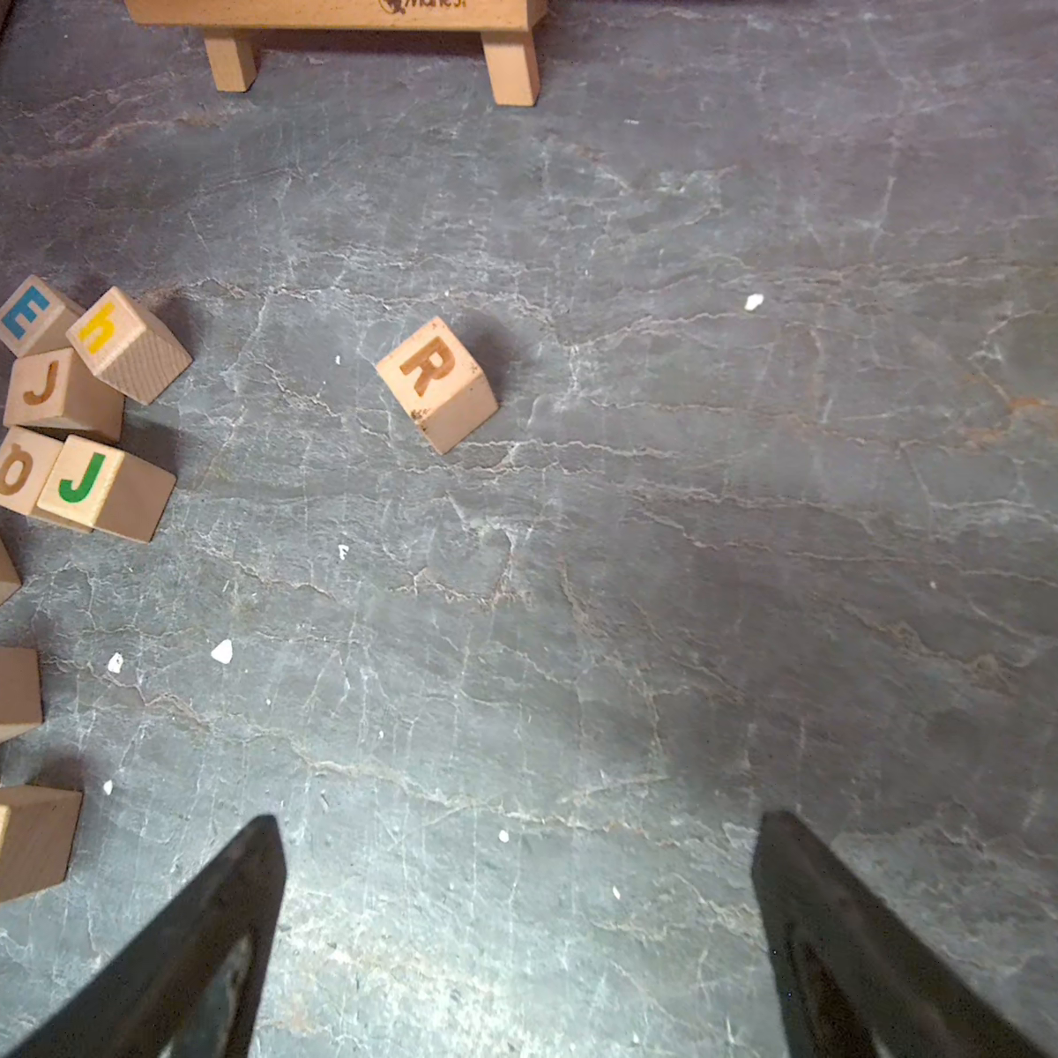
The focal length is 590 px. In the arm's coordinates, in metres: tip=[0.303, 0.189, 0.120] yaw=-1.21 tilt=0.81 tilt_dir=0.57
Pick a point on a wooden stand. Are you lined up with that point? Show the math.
Wooden stand: pixel (226, 53)
Spot straight below the gripper: (586, 792)
Error right in the image ≈ -0.165 m
Error up in the image ≈ 0.316 m
Image right, in the arm's axes = (cos(yaw), sin(yaw)) = (cos(-1.21), sin(-1.21)) = (0.353, -0.936)
Image up, in the arm's axes = (-sin(yaw), cos(yaw)) = (0.936, 0.353)
Move = error right × image right + error up × image up = -0.165 × (0.353, -0.936) + 0.316 × (0.936, 0.353) = (0.238, 0.266) m
New position = tip + move = (0.303, 0.189) + (0.238, 0.266) = (0.541, 0.455) m
Length of the move = √(0.238² + 0.266²) = 0.357 m
Lined up (within 0.02 m)? 0.357 ≥ 0.02, so no
